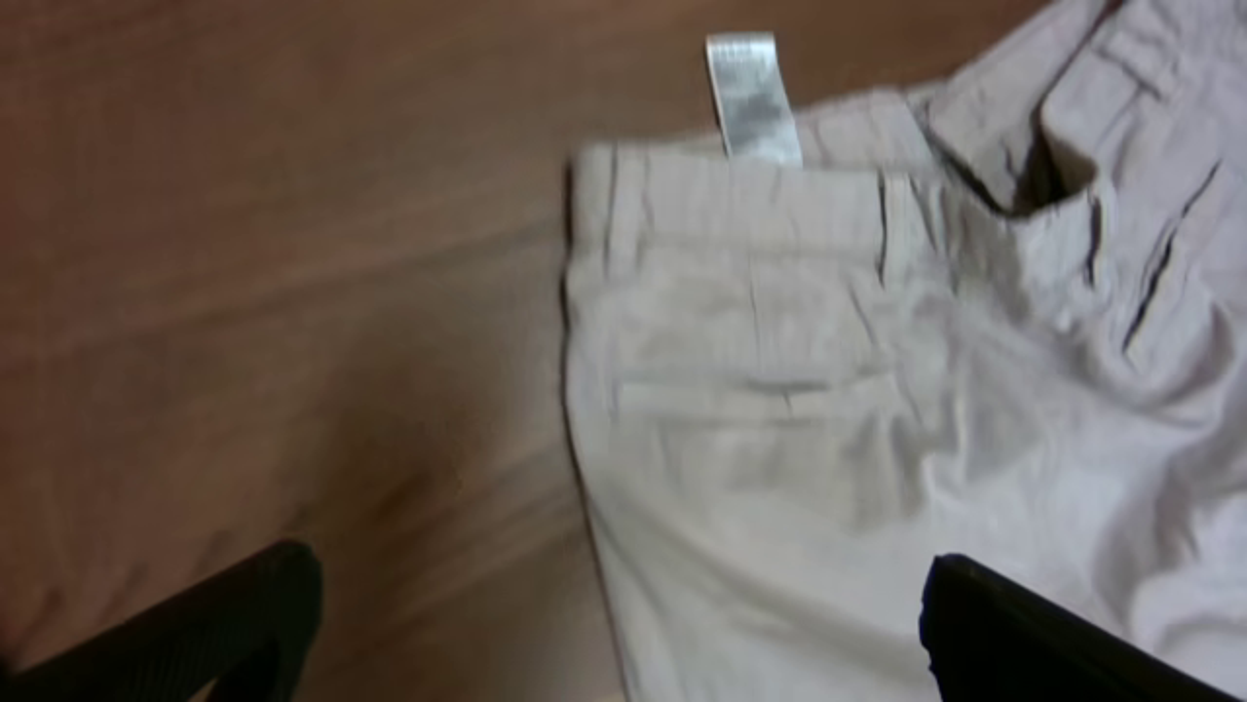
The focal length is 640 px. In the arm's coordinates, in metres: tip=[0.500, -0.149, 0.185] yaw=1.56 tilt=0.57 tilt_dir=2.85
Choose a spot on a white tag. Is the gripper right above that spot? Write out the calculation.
White tag: at (751, 98)
Going straight down, the gripper lands at: (548, 465)
Gap right in the image ≈ 0.094 m
Gap up in the image ≈ 0.178 m
Image right, in the arm's axes = (cos(yaw), sin(yaw)) = (cos(1.56), sin(1.56)) = (0.011, 1.000)
Image up, in the arm's axes = (-sin(yaw), cos(yaw)) = (-1.000, 0.011)
Move = gap right × image right + gap up × image up = 0.094 × (0.011, 1.000) + 0.178 × (-1.000, 0.011) = (-0.177, 0.096) m
Goal = tip + move = (0.500, -0.149) + (-0.177, 0.096) = (0.323, -0.053) m
Distance to move = √((-0.177)² + 0.096²) = 0.201 m
Lined up (within 0.02 m)? 0.201 ≥ 0.02, so no
